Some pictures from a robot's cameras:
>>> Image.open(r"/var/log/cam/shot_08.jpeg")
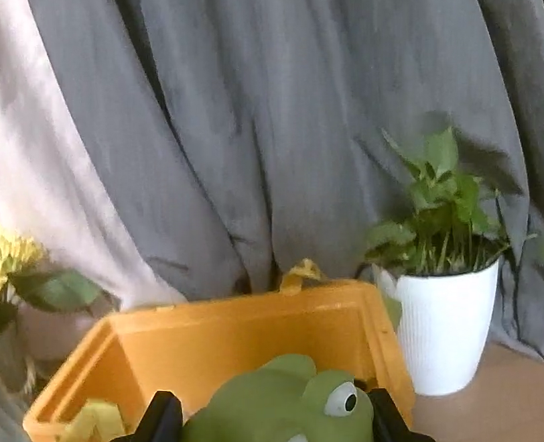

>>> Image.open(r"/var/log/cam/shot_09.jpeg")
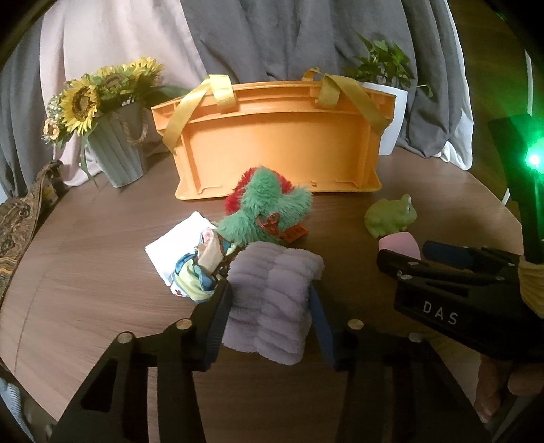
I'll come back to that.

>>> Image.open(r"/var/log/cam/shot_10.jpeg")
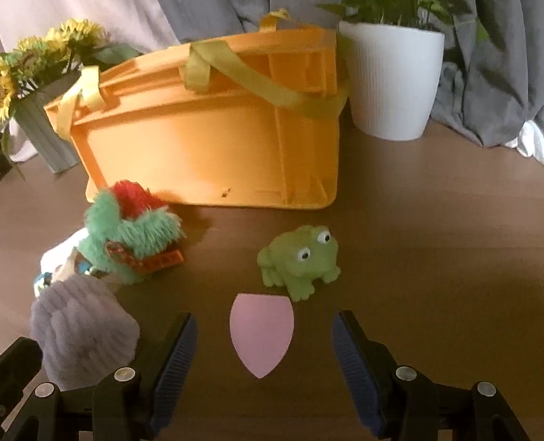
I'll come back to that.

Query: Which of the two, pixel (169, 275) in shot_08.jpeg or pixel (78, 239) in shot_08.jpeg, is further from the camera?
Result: pixel (169, 275) in shot_08.jpeg
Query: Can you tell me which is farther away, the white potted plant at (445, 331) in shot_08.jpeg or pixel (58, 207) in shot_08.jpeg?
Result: pixel (58, 207) in shot_08.jpeg
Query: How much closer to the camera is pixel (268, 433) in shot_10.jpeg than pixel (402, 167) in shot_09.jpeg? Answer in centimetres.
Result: 21.2cm
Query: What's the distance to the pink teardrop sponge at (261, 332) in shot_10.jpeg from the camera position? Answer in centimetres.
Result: 14.9cm
